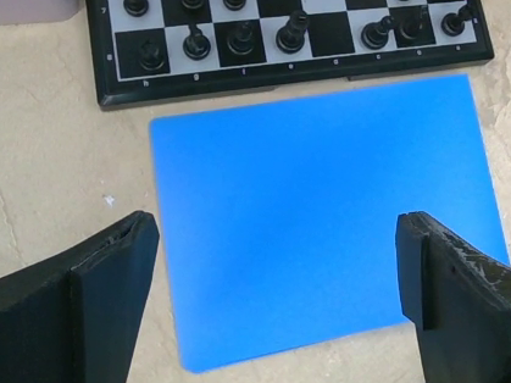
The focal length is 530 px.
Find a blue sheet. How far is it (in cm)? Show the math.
Position in the image: (289, 178)
Opposite edges: (312, 98), (347, 334)
Span in pixels = sqrt((347 - 312)^2 + (334 - 98)^2) = 239 px
True span ≈ 15.7 cm
Depth = focal length * true span / span in pixels = 530 * 15.7 / 239 = 34.8 cm
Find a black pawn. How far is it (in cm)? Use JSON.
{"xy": [135, 3], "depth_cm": 33.0}
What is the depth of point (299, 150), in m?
0.353
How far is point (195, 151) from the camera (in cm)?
34.1
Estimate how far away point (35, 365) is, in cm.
8.2
